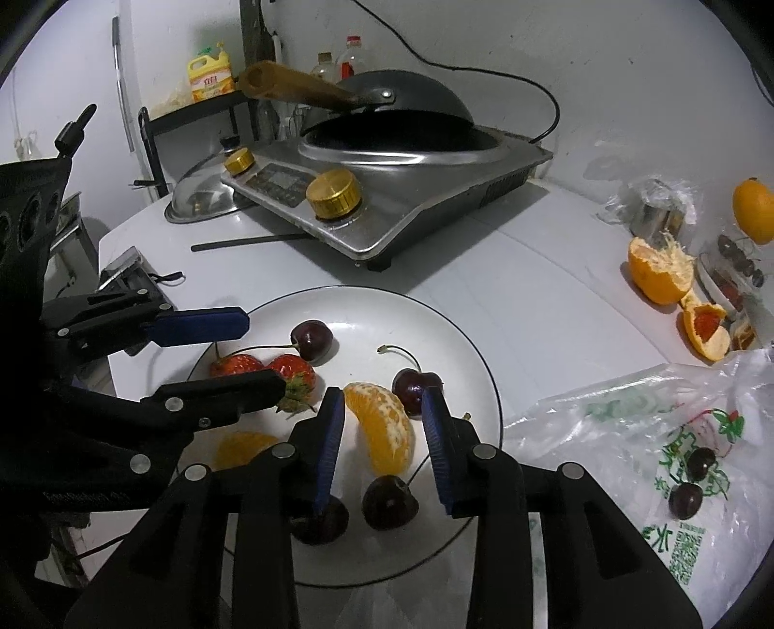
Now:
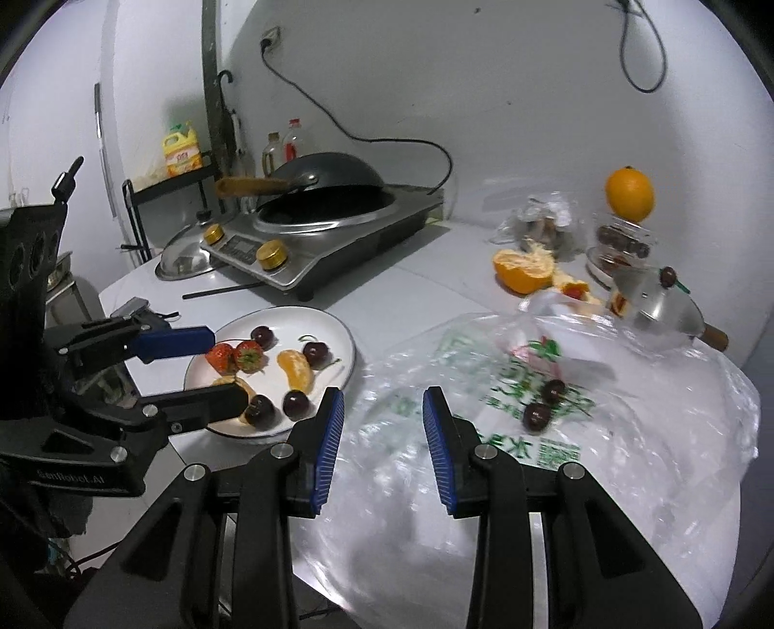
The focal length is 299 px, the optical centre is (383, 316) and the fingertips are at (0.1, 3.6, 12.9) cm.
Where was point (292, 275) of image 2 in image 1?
[368, 233]
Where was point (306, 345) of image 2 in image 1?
[401, 377]
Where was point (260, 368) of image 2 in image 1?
[309, 405]
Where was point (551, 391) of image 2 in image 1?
[702, 463]
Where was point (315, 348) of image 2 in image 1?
[419, 387]
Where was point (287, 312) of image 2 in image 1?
[358, 298]
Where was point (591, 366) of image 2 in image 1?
[751, 446]
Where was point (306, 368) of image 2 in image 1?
[407, 429]
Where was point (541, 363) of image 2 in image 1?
[710, 434]
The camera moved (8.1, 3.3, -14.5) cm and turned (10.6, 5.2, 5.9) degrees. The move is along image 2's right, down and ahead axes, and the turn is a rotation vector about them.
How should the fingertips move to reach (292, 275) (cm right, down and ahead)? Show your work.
In image 1: (368, 233)
Lens distortion: too large to triangulate
Depth by eye ≈ 34.5 cm
Right of the camera ≈ -11.0 cm
Down from the camera ≈ -5.0 cm
From the fingertips = (right, down, depth) - fingertips = (-11.0, -5.0, 34.5) - (0.1, 3.6, 12.9) = (-11.1, -8.6, 21.6) cm
If I closed now, would that point be between the fingertips? no
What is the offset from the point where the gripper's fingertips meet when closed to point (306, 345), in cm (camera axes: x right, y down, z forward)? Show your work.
In image 1: (401, 377)
Lens distortion: small
With the camera's turn undone = (401, 377) rotated by (-10.6, -5.2, -5.9) degrees = (384, 436)
Shift in y = 436 - 345 = 91 px
Pixels from centre = 436 - 316 = 120 px
Depth = (focal length × move down - pixels from centre × move ahead) / shift = (299 × 3.3 - 120 × (-14.5)) / 91 = (986.7 - (-1740)) / 91 = 2726.7 / 91 = 30.0 cm
Right of the camera ≈ -7.9 cm
Down from the camera ≈ 3.0 cm
From the fingertips = (right, down, depth) - fingertips = (-7.9, 3.0, 30.0) - (0.1, 3.6, 12.9) = (-8.0, -0.6, 17.1) cm
If I closed now, would that point be between the fingertips? no
